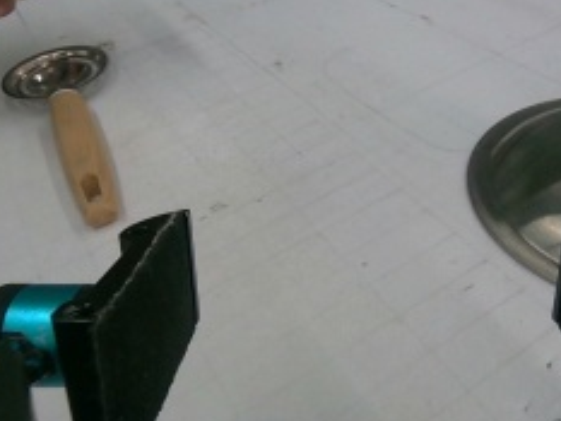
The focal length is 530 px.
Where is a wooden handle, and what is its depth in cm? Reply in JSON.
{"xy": [87, 164], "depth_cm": 27.5}
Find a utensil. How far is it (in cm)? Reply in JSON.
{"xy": [46, 78], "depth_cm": 37.6}
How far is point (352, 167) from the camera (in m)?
0.274
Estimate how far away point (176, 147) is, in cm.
30.6
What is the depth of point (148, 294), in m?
0.082
